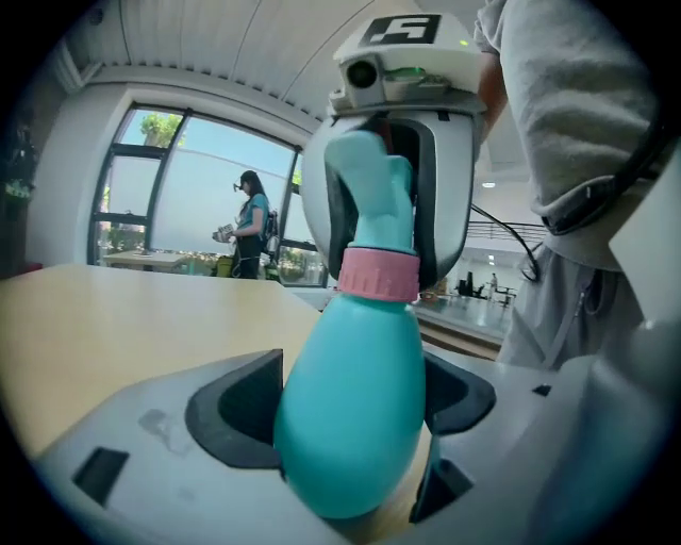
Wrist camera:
Measure the straight-line distance from point column 301, row 133 to point column 301, row 216. (Unit: metres)
=> 1.25 m.
Measure the straight-line distance from point column 295, row 240 to point column 230, row 221. (Unit: metres)
=> 0.97 m.
Measure the straight-line distance from point column 301, row 260 to point column 213, row 265. (Unit: metres)
=> 1.31 m.
